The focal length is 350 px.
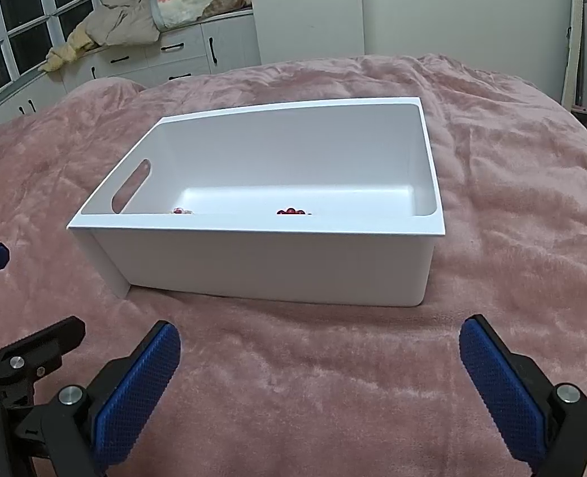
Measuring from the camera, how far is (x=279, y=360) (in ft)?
0.803

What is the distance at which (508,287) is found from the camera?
23.4 centimetres

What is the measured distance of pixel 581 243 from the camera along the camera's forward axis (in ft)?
0.753

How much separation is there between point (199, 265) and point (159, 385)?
7.02 inches

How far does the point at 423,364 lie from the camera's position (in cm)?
21.7

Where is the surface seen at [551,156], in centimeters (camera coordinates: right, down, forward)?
(30.2, -9.3, 31.9)

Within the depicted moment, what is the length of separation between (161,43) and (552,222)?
177.1cm

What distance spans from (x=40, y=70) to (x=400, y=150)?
228.5cm

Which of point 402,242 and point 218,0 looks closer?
point 402,242

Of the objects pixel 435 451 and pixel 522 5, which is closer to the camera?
pixel 435 451

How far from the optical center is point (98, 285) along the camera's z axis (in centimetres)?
31.4

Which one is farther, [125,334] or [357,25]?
[357,25]

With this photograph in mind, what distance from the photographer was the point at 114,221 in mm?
237

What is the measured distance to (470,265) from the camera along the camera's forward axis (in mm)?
261

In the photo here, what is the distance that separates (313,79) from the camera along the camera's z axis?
1.853 ft

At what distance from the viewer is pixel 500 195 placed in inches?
12.02

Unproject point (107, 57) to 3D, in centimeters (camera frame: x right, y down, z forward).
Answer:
(-104.5, -96.5, 152.3)

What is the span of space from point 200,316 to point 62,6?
9.976 ft

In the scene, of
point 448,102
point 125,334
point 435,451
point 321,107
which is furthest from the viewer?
point 448,102

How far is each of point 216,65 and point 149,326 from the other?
1.538 metres

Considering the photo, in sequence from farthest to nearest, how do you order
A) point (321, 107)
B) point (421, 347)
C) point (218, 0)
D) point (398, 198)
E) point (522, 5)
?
point (218, 0) → point (522, 5) → point (398, 198) → point (321, 107) → point (421, 347)

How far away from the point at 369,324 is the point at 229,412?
12.1 cm

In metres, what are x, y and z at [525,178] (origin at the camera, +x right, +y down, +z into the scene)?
(0.247, -0.062, 0.308)
